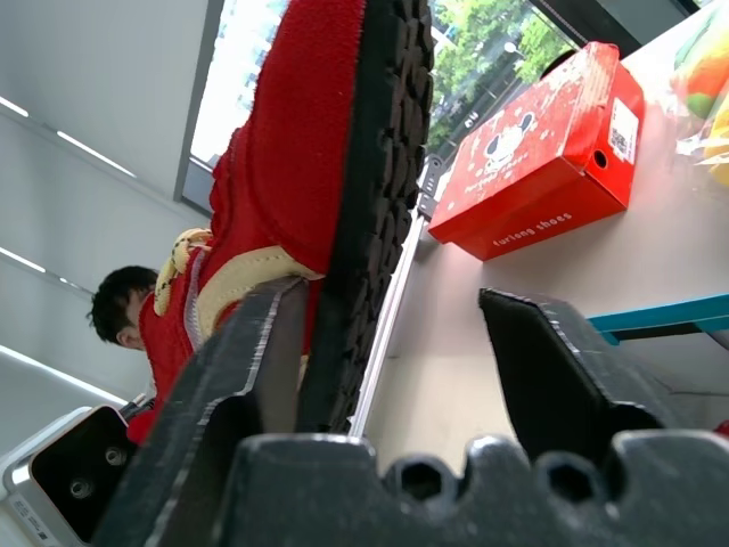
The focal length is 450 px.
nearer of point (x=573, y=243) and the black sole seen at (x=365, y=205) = The black sole seen at (x=365, y=205)
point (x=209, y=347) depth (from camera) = 0.070 m
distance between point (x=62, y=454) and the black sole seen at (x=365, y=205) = 0.156 m
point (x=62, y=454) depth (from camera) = 0.169 m
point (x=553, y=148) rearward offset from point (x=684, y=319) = 0.177 m
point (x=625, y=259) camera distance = 0.373 m
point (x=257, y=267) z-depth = 0.115 m
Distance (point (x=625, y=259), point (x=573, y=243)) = 0.073 m
